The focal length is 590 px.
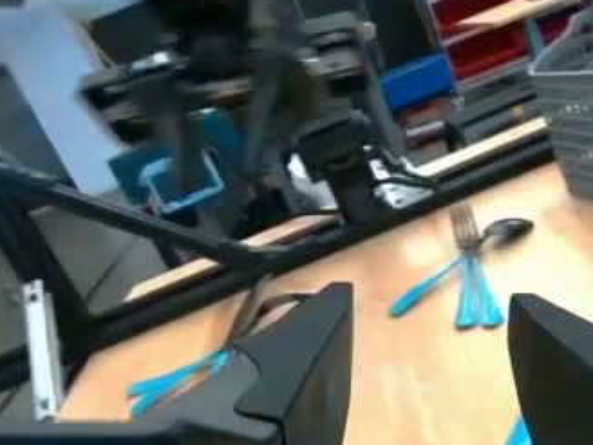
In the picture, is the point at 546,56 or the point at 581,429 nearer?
the point at 581,429

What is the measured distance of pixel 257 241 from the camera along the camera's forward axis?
2.635ft

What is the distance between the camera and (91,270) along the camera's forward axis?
142.16 inches

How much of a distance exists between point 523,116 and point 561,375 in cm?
233.0

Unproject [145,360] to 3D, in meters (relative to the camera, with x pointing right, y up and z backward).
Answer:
(-0.151, -0.142, -0.637)

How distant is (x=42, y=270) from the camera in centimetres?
68.7

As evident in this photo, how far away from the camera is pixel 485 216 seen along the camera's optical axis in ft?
1.969

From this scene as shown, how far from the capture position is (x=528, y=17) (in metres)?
2.851

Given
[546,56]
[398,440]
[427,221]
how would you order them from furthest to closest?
[427,221] → [546,56] → [398,440]

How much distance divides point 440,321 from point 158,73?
0.910 ft

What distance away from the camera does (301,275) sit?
26.15 inches

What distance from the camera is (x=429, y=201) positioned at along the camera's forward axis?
66.7 centimetres

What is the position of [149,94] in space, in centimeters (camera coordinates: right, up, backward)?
(-8.8, 7.8, -37.0)

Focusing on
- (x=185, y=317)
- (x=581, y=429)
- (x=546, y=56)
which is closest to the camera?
(x=581, y=429)

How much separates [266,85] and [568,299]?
26.4 centimetres

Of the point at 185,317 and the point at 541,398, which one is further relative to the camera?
the point at 185,317

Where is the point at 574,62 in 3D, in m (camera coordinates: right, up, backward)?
(0.263, 0.152, -0.518)

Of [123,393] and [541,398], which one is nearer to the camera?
[541,398]

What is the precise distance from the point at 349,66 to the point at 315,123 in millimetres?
252

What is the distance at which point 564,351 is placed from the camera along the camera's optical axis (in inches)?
2.96

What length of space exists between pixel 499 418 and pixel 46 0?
5210 millimetres

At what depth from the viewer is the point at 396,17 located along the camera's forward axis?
389.7cm

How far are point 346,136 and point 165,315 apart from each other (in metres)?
0.293
